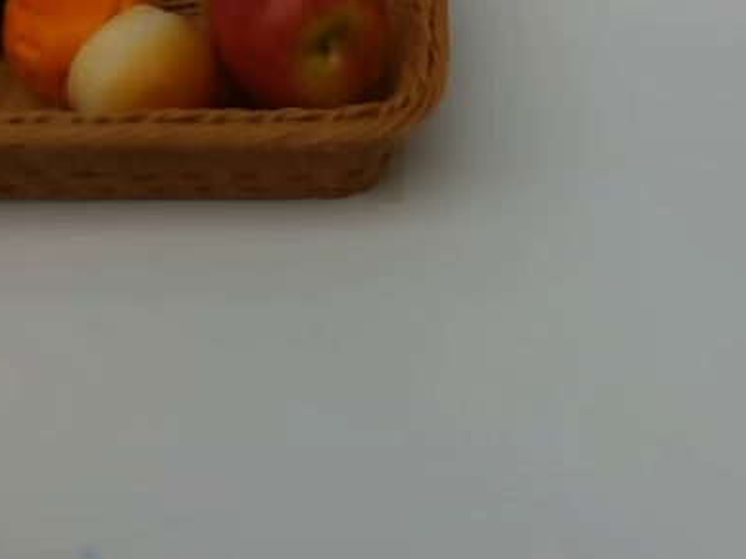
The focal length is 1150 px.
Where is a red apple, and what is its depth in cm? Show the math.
Pixel: (300, 14)
Edges: (212, 25), (389, 25)
Apparent size = 389 - 212 = 177 px
Actual size: about 8.3 cm
Distance from the camera = focal length * actual size / apparent size = 1150 * 8.3 / 177 = 53.9 cm
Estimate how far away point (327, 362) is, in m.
0.491
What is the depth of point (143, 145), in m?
0.497
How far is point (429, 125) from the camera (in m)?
0.599
